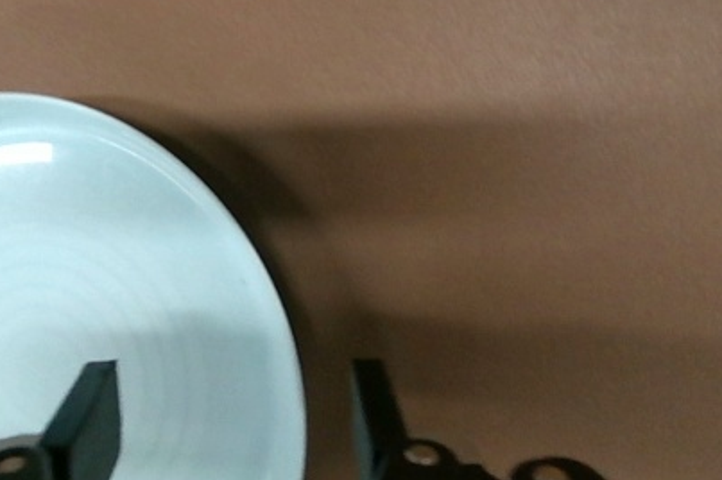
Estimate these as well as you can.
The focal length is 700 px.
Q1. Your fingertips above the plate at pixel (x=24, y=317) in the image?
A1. no

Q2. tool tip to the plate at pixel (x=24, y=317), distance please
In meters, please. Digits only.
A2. 0.103

